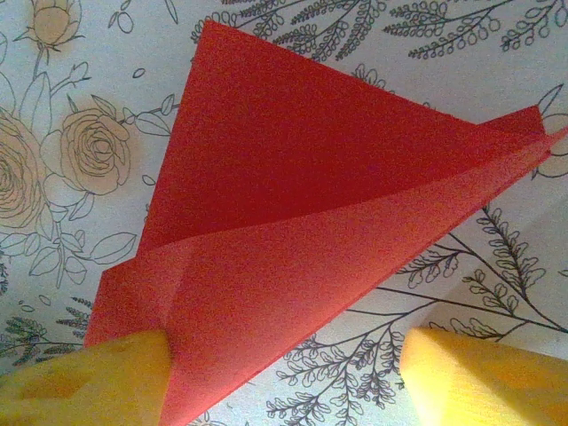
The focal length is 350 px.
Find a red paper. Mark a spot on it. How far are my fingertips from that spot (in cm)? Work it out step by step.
Where the fingertips would meet: at (291, 344), depth: about 9.3 cm
Red paper: at (308, 179), depth: about 8.4 cm
Forward = object depth - fingertip depth = 8.4 - 9.3 = -0.9 cm
Right of the fingertips: about 0.4 cm
Down from the fingertips: about -4.4 cm
Total distance = sqrt(forward^2 + right^2 + down^2) = sqrt((-0.9)^2 + 0.4^2 + (-4.4)^2) = 4.5 cm
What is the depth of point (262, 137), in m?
0.086
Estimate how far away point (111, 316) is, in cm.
11.0
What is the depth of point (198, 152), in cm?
9.2
